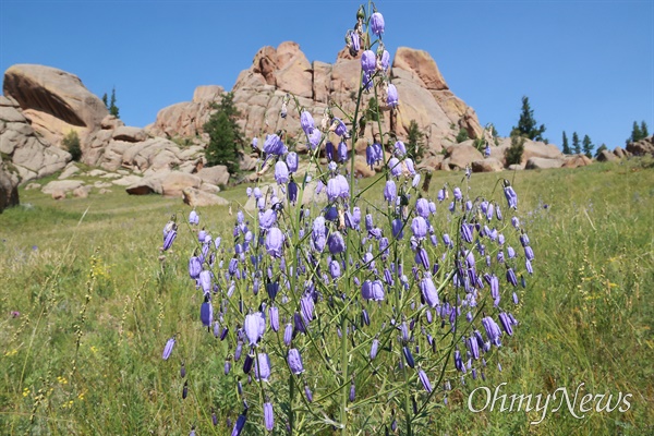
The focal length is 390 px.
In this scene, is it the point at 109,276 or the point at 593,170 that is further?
the point at 593,170

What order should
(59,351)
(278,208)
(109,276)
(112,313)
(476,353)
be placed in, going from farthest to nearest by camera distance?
(109,276), (112,313), (59,351), (476,353), (278,208)

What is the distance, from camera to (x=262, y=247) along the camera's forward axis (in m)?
2.61

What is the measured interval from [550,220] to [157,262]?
251 inches

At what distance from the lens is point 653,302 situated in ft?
9.73

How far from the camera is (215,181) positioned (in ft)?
135

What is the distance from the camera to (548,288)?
3.59m

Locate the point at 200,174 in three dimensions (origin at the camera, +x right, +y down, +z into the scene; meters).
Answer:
(-13.84, -4.69, 42.03)

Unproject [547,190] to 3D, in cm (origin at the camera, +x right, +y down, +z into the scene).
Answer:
(672, -85, 1175)

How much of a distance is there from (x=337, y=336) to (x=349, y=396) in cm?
69

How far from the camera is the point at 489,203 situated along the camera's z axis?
232 centimetres

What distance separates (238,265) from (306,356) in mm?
806

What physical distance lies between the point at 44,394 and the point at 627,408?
344 centimetres

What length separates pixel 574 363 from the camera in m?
2.46

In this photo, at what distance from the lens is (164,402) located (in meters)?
2.36

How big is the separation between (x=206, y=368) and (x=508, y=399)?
1.92 m

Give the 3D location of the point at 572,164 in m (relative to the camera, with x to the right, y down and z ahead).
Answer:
(18.56, -4.07, 29.12)

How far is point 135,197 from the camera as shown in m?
32.4

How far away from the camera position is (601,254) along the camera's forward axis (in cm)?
440

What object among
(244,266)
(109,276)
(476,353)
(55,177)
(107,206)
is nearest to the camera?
(476,353)

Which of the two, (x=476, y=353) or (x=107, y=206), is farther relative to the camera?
(x=107, y=206)

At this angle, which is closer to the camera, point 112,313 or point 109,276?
point 112,313

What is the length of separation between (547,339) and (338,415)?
1.68 meters
